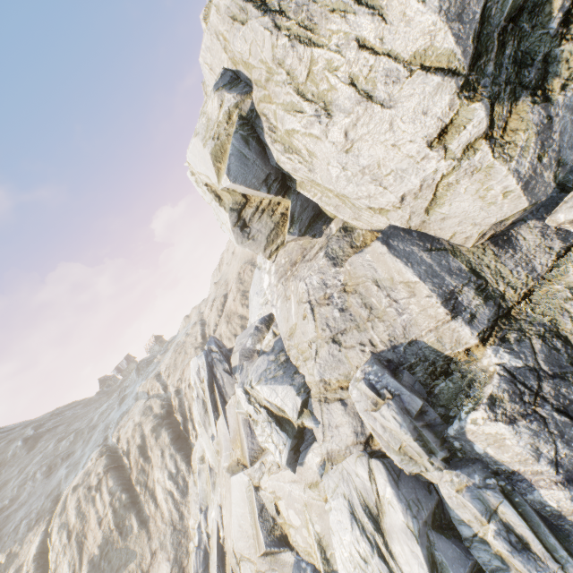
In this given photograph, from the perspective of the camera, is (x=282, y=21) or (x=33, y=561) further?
(x=33, y=561)

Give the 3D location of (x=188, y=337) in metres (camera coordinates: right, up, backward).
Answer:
(-16.09, -8.45, -47.03)

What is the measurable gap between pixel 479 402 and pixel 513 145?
7.71m

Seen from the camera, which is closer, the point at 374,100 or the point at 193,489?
the point at 374,100

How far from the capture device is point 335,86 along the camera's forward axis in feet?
31.5

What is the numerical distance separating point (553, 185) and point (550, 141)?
1202 millimetres

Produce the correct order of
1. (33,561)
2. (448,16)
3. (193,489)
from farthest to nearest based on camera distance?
(33,561) → (193,489) → (448,16)

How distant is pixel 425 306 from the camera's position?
10.6 m

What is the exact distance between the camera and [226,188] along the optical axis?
15.6 m

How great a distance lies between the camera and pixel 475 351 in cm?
979

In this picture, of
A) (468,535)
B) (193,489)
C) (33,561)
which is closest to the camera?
(468,535)

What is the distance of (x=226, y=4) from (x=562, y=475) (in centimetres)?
1973

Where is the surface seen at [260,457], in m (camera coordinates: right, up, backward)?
(-1.55, -10.01, -16.81)

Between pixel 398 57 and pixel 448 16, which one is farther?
pixel 398 57

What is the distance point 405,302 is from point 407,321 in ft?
2.59

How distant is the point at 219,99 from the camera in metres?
13.1

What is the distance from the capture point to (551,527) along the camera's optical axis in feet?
26.6

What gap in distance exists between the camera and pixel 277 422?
1513cm

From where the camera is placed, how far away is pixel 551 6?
23.6 feet

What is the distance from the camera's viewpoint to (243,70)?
12.8 meters

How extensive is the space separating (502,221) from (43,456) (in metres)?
79.6

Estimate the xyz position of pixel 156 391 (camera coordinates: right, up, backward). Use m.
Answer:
(-19.04, -15.38, -41.88)

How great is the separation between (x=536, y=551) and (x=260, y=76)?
18398 mm
